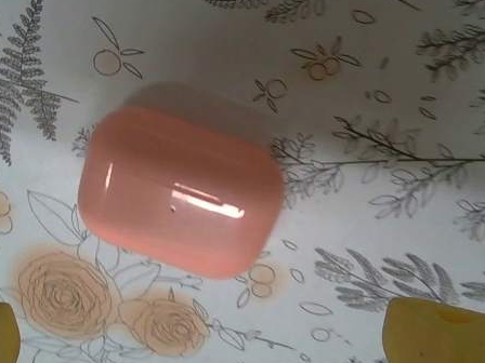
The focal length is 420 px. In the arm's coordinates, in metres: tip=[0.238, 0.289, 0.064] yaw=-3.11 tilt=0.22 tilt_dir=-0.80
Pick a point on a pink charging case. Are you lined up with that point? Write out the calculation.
Pink charging case: at (186, 196)
Going straight down, the gripper lands at: (216, 249)
Gap right in the picture: about -0.007 m
Gap up in the picture: about 0.016 m
Picture right, in the arm's axes = (cos(yaw), sin(yaw)) = (cos(-3.11), sin(-3.11)) = (-1.000, -0.032)
Picture up, in the arm's axes = (-sin(yaw), cos(yaw)) = (0.032, -1.000)
Move = gap right * picture right + gap up * picture up = -0.007 * (-1.000, -0.032) + 0.016 * (0.032, -1.000) = (0.008, -0.016) m
Goal = tip + move = (0.238, 0.289) + (0.008, -0.016) = (0.246, 0.273) m
Length of the move = sqrt(0.008^2 + (-0.016)^2) = 0.018 m
Lined up (within 0.02 m)? 0.018 < 0.02, so yes
